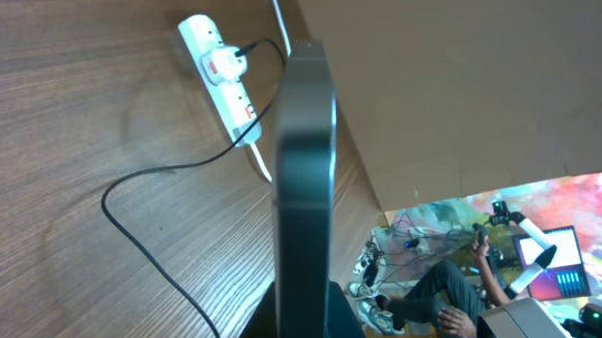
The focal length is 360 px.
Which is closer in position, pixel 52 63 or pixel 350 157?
pixel 52 63

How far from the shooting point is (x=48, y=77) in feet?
1.217

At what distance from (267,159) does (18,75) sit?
14.39 inches

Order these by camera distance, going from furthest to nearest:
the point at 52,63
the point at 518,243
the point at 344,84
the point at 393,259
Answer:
the point at 393,259, the point at 518,243, the point at 344,84, the point at 52,63

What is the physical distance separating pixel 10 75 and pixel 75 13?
0.112m

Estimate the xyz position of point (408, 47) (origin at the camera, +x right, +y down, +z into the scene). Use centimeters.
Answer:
(23.7, -26.8, 78.7)

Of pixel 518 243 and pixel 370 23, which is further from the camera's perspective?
pixel 518 243

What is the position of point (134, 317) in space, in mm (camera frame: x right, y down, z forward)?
(-180, 161, 387)

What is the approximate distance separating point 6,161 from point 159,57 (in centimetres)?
23.3

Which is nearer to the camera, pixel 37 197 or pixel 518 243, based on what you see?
pixel 37 197

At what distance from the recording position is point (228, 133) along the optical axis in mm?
569

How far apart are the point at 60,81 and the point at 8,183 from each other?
0.394 ft

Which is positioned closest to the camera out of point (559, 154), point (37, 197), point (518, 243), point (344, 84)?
point (37, 197)

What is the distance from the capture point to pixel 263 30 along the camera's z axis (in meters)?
0.711

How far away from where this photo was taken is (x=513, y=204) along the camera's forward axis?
7.416 feet

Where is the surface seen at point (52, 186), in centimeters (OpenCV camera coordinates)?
(-24.3, 1.7, 35.2)

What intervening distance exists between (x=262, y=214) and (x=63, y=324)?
0.311 meters

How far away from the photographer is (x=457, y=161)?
0.845 metres

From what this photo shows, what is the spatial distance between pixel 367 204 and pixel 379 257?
196.0 cm

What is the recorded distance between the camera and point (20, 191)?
12.97 inches

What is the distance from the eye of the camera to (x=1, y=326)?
0.298 meters

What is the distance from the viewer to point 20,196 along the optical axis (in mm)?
329

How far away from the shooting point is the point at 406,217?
8.607ft
